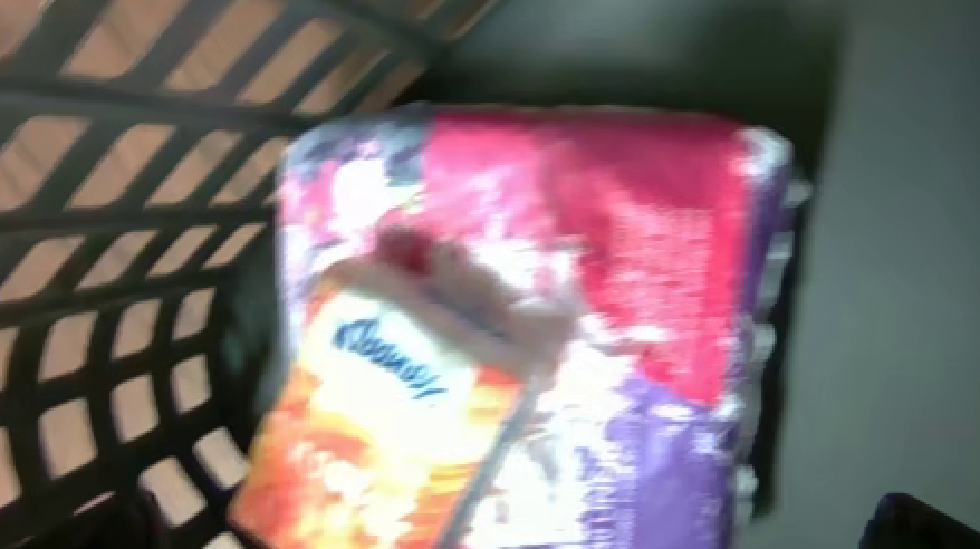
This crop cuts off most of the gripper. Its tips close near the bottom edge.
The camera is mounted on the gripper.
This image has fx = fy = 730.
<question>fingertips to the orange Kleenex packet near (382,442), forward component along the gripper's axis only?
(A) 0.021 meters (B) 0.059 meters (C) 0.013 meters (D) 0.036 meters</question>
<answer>(B) 0.059 meters</answer>
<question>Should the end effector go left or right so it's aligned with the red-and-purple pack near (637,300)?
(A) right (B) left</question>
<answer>(A) right</answer>
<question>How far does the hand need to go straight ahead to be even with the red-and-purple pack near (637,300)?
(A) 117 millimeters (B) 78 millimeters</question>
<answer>(B) 78 millimeters</answer>
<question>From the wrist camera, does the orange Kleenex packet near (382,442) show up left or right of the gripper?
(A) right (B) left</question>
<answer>(B) left</answer>
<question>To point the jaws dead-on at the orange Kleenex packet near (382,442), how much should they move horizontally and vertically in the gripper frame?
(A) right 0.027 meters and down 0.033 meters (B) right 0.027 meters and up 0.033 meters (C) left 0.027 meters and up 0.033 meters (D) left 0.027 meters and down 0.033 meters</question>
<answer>(D) left 0.027 meters and down 0.033 meters</answer>
